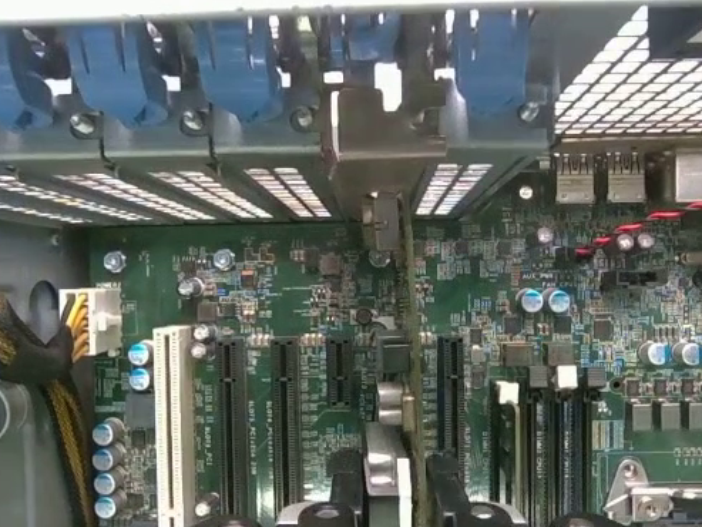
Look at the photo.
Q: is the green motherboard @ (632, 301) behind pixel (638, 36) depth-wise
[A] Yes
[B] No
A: A
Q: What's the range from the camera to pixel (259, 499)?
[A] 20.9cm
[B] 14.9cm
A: A
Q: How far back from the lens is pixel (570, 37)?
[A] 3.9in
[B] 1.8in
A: A
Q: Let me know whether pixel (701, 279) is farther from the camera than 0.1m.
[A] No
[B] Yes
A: B
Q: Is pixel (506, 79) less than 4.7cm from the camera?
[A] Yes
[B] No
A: B
